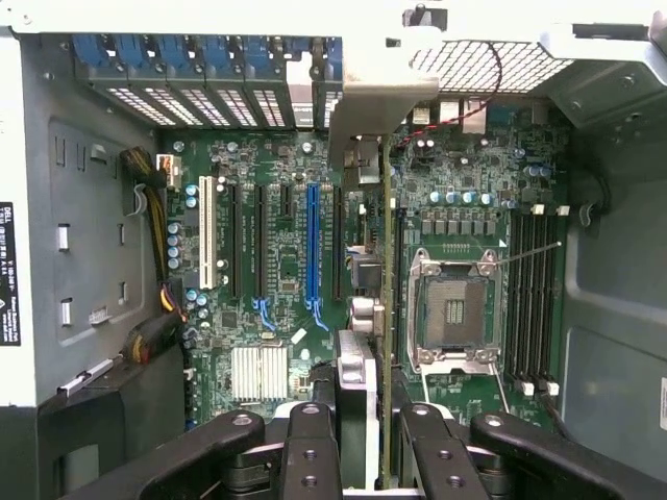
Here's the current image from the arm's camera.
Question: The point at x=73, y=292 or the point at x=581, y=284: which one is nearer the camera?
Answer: The point at x=73, y=292 is closer to the camera.

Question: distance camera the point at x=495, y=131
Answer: It's 12.9 inches away.

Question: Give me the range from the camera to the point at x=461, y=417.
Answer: 13.5 inches, roughly.

